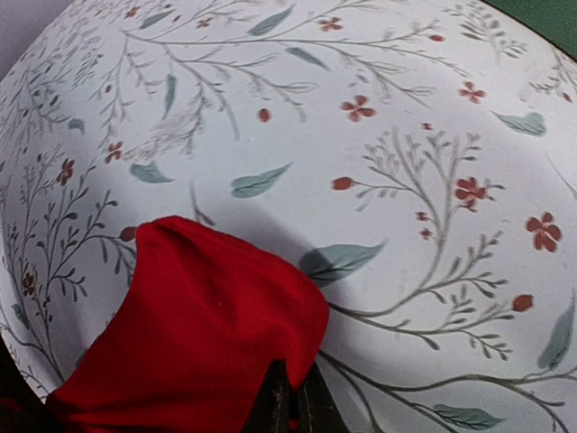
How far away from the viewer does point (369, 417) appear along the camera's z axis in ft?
0.285

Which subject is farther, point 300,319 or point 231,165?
point 231,165

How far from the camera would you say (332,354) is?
0.097 meters

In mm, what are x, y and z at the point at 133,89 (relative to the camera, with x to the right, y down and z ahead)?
(-99, -79, 166)

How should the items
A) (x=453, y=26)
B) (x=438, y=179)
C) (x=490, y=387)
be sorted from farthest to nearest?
1. (x=453, y=26)
2. (x=438, y=179)
3. (x=490, y=387)

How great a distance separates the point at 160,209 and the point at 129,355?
0.214 ft

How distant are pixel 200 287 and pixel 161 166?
0.068 m

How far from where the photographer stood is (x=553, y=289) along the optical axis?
8.3cm

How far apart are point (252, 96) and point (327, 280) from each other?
92mm

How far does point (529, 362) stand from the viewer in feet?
0.256

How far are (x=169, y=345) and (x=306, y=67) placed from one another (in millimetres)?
136

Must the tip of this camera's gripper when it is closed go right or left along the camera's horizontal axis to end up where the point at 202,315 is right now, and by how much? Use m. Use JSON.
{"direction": "left", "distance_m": 0.032}

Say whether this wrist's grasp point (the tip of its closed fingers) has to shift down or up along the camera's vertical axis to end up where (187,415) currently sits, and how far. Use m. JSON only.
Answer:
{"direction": "down", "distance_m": 0.019}

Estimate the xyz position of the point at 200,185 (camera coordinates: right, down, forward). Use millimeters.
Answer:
(-39, -13, 130)

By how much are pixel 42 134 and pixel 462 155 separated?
281mm

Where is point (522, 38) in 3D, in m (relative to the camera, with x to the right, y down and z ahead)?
(0.130, -0.098, 0.117)

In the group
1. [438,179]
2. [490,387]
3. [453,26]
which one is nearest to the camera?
[490,387]

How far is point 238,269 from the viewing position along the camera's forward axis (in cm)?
10.1

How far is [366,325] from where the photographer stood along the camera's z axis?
0.098 m

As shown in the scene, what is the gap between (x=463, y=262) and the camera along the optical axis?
0.314 ft

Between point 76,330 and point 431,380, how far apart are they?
0.530 ft

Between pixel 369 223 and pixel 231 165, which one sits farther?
pixel 231 165

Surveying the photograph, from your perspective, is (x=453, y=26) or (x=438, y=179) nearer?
(x=438, y=179)

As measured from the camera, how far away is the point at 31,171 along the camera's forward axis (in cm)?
17.5

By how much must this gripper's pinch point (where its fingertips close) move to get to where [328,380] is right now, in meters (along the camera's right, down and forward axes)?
(0.012, 0.004, 0.001)

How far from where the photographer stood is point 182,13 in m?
0.185

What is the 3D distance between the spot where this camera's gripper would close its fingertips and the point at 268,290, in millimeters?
30
